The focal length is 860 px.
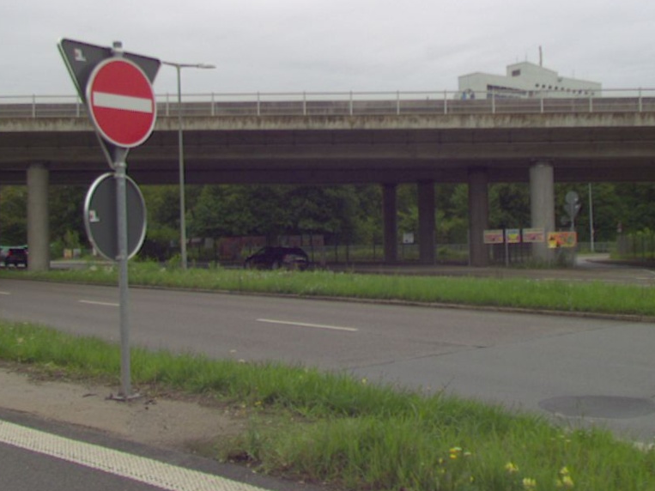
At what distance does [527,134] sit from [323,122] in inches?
416

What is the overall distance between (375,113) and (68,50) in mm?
36855

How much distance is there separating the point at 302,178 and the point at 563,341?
4878 centimetres

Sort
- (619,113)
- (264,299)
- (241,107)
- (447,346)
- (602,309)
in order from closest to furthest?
(447,346) → (602,309) → (264,299) → (619,113) → (241,107)

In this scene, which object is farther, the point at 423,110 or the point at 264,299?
the point at 423,110

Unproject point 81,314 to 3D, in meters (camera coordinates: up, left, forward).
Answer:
(-1.60, 5.93, 20.44)

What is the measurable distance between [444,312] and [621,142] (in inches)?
1147

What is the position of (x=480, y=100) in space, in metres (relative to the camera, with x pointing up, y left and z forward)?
(6.86, -7.40, 41.64)

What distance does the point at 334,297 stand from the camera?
69.6 feet

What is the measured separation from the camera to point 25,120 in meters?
42.7

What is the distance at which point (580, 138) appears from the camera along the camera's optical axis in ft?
146

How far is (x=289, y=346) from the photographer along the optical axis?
1303 cm

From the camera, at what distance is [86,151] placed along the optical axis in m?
44.4

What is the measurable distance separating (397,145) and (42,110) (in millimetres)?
18510

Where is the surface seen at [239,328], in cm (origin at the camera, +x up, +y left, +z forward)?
(-148, 162, 1573)

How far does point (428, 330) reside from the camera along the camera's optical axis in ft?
47.5

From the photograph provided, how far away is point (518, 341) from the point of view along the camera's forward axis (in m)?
12.7

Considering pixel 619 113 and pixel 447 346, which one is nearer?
pixel 447 346

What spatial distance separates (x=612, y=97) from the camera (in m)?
41.4

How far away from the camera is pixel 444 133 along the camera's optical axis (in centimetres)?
4346

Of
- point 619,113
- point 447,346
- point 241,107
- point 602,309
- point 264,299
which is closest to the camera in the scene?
point 447,346

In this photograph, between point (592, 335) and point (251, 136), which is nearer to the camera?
point (592, 335)

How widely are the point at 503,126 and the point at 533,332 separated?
29032 millimetres
